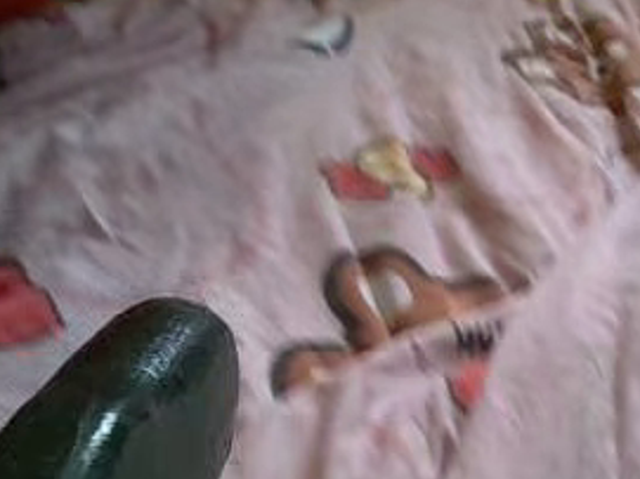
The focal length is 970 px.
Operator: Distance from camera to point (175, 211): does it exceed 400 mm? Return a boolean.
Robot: true
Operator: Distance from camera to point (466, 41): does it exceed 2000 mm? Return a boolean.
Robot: false
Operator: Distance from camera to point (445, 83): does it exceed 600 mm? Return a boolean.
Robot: true
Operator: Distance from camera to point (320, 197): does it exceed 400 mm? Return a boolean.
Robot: true
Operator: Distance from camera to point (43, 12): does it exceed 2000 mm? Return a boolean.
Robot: false
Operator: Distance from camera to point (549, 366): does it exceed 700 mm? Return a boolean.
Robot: false
